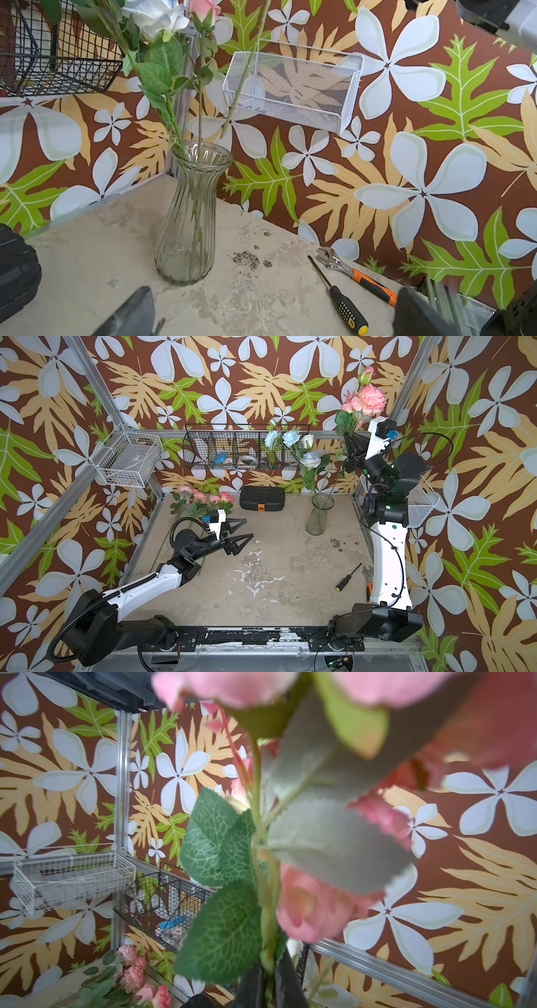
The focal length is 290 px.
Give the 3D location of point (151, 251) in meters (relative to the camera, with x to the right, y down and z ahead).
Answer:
(-0.220, 0.144, 0.567)

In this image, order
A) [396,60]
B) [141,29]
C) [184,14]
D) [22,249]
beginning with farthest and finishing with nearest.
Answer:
1. [396,60]
2. [22,249]
3. [184,14]
4. [141,29]

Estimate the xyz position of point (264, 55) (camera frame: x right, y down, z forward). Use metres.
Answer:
(-0.011, -0.263, 0.700)

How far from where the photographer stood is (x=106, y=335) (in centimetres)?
7.7

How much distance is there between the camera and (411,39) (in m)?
0.567

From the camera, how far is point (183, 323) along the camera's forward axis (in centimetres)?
45.3

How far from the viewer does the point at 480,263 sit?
0.639 m

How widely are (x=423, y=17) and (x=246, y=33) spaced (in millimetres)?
402

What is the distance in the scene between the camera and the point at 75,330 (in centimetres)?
40.9

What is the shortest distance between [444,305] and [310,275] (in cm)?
29.3

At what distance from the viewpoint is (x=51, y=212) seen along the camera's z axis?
23.22 inches

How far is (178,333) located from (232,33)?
0.619 m

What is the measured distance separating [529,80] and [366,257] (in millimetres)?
489

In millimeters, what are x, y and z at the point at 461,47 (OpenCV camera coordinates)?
(378, -221, 538)

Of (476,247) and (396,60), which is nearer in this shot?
(396,60)

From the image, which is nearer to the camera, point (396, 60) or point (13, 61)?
point (13, 61)

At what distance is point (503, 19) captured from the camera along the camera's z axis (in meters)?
0.284

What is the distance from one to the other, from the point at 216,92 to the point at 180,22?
445 millimetres

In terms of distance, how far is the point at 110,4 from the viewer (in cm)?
30.7

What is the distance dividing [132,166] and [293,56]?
0.483m

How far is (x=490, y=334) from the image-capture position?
0.393m

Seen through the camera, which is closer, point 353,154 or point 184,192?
point 184,192

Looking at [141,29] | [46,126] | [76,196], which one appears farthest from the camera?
[76,196]
